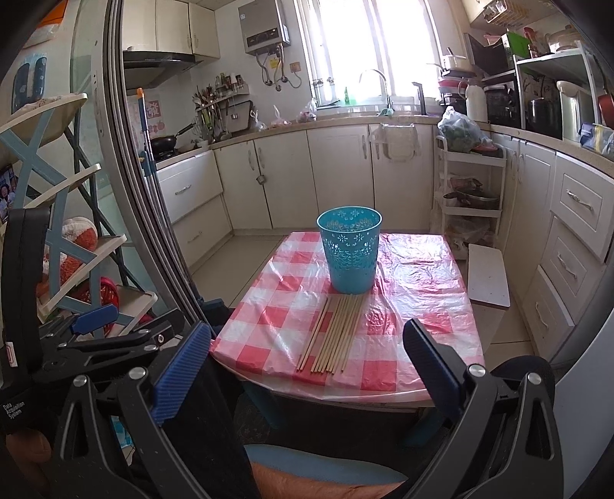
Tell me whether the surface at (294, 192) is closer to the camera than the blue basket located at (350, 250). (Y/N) N.
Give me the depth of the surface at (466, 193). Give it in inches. 38in.
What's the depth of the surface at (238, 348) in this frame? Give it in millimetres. 408mm.
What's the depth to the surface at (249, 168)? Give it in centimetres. 150cm.
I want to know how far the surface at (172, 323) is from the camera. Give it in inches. 6in.
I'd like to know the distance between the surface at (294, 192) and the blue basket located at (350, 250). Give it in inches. 46in.
